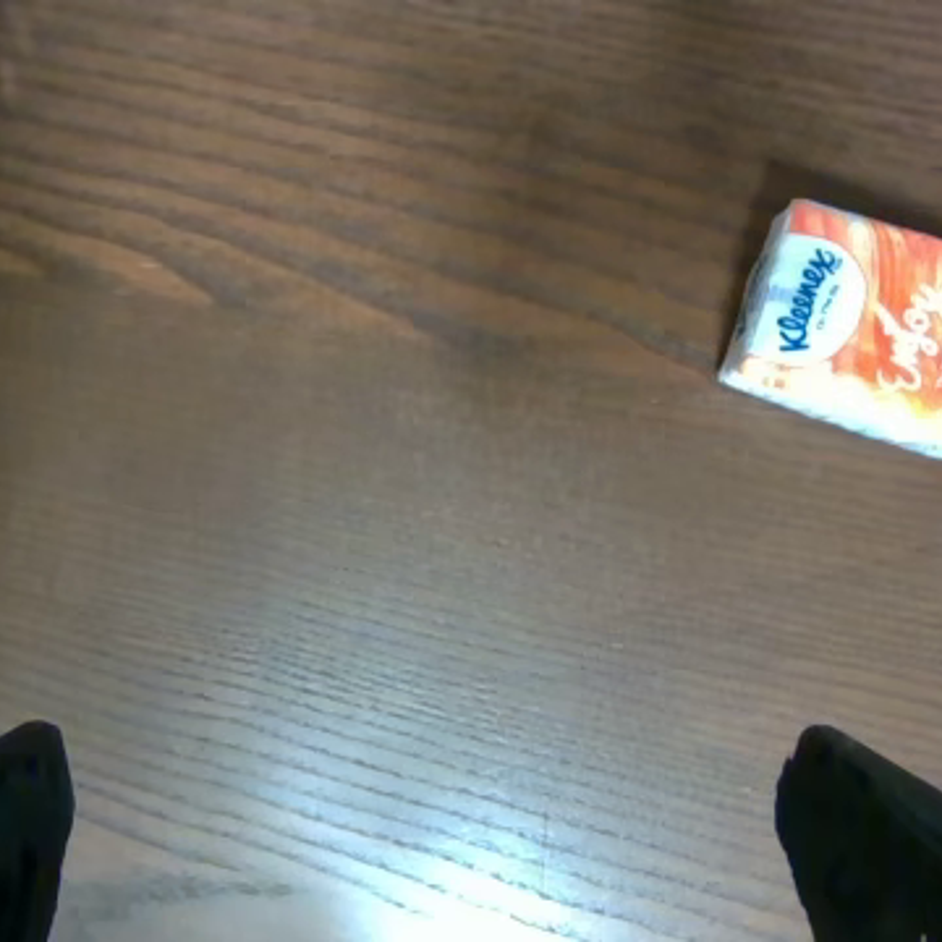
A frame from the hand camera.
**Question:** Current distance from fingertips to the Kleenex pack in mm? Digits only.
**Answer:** 201

